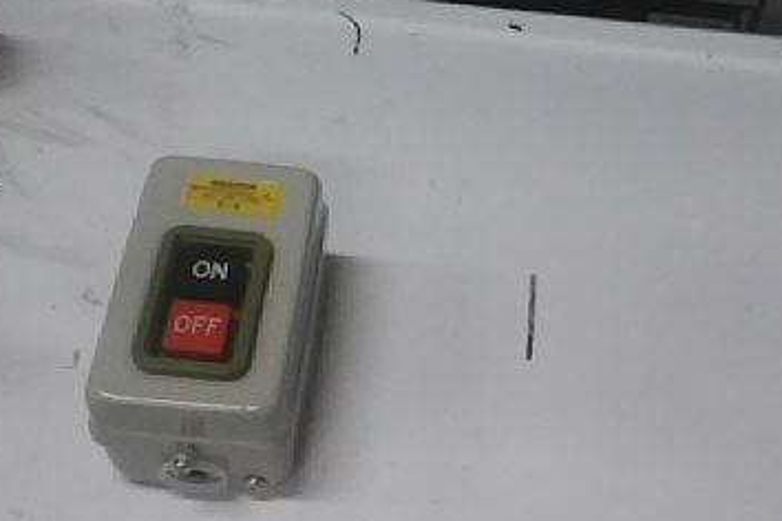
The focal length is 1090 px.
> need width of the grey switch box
2.4in
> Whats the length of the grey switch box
4.2in
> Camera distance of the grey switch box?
12.1in
